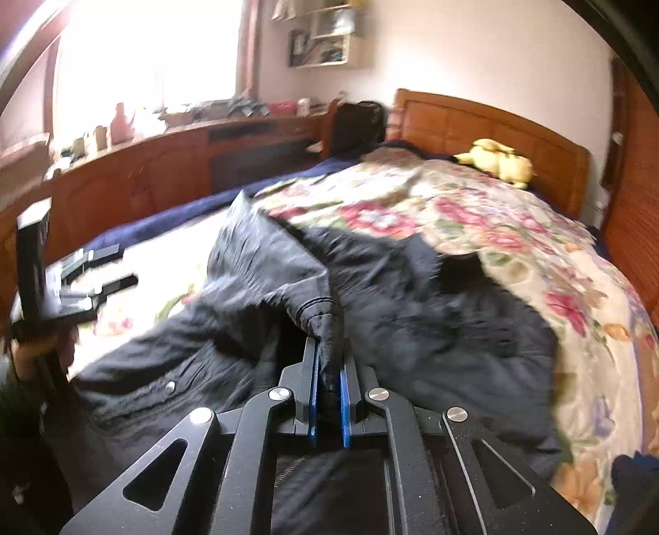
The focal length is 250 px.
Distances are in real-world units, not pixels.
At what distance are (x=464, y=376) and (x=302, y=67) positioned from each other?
2.172 metres

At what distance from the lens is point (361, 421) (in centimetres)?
6.9

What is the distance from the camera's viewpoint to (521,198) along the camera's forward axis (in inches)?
36.39

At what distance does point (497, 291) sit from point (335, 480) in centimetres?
36.0

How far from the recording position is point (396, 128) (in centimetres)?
145.7

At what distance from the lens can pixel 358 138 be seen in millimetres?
1263

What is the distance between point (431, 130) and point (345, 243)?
1.437 metres

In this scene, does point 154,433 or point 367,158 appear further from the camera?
point 367,158

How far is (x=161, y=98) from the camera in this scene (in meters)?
1.000

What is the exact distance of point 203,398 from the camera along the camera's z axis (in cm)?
20.3

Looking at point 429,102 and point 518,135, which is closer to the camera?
point 518,135

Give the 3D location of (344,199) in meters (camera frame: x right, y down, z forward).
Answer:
(0.046, -0.233, 0.709)

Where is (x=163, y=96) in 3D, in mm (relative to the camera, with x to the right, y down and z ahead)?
(-1028, -1145, 1005)

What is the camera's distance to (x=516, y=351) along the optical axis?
24.8 cm

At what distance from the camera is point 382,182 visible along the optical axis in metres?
0.888

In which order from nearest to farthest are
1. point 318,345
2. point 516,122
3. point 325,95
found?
point 318,345, point 516,122, point 325,95

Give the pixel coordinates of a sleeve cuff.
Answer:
(328, 329)

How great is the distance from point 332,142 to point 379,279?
0.990m
